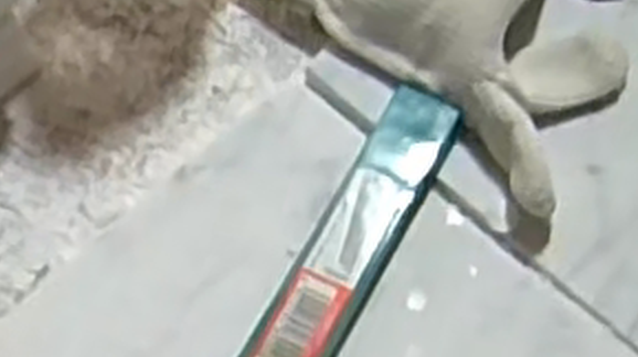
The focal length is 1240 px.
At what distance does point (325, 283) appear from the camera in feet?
1.27

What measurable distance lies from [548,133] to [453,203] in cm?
4.4

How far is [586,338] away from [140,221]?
5.87 inches

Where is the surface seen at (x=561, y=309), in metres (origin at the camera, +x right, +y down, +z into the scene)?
(0.078, 0.042, 0.395)

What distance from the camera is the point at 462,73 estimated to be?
412 millimetres

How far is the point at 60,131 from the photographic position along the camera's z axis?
0.44 metres

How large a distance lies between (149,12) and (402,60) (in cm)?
10.0

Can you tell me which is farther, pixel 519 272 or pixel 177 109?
pixel 177 109

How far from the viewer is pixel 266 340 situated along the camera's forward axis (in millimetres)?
380

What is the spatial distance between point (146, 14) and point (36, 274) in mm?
110

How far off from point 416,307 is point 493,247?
3.3cm

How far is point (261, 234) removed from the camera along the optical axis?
40.6cm

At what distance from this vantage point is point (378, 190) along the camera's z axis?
0.40 metres

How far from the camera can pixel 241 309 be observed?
1.292 feet

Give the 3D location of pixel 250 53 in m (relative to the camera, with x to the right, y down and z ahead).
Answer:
(-0.025, -0.045, 0.451)

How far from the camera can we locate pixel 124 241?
1.341 ft

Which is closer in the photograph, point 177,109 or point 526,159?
point 526,159

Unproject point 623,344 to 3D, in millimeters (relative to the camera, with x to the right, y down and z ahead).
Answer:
(96, 53, 389)

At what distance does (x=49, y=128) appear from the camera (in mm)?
437

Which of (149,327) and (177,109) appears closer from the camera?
(149,327)
